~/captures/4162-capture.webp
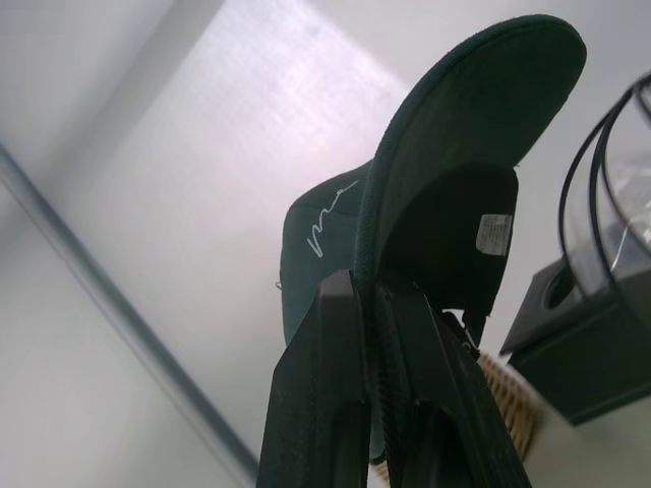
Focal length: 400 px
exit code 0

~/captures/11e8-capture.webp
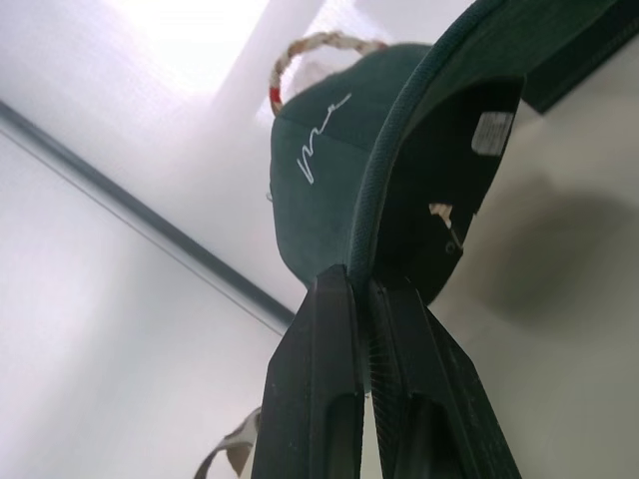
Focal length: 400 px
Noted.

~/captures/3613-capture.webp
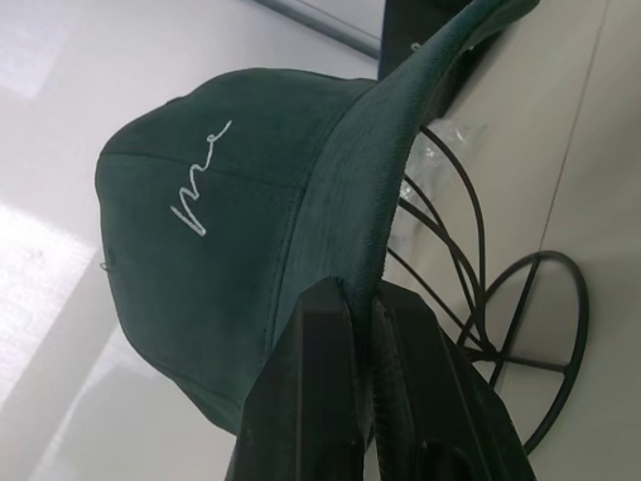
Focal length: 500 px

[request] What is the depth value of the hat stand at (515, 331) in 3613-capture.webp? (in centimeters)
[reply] 27.2 centimetres.
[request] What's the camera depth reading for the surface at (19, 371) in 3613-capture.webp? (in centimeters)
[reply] 61.9 centimetres.
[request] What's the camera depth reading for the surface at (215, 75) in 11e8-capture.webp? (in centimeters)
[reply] 69.7 centimetres.
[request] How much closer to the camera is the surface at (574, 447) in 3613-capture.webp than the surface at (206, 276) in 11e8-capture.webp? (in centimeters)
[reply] 72.8 centimetres.
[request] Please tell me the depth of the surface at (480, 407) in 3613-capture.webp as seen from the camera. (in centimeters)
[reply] 6.6 centimetres.
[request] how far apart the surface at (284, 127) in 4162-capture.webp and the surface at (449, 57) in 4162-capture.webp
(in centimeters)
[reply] 65.7 centimetres.
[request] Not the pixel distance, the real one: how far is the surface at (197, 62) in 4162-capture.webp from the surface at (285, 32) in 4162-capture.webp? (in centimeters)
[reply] 18.3 centimetres.
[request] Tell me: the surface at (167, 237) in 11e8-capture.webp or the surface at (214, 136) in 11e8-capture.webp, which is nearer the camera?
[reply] The surface at (214, 136) in 11e8-capture.webp.
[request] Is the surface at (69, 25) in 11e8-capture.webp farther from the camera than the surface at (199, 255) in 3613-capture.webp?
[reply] Yes.
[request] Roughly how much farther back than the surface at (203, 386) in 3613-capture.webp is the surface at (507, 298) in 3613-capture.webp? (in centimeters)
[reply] 10.2 centimetres.
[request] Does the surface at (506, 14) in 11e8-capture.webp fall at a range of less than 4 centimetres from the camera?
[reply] No.
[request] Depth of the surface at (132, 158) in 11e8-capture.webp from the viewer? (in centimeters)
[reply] 83.9 centimetres.
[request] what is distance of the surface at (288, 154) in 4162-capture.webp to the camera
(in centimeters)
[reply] 71.4 centimetres.
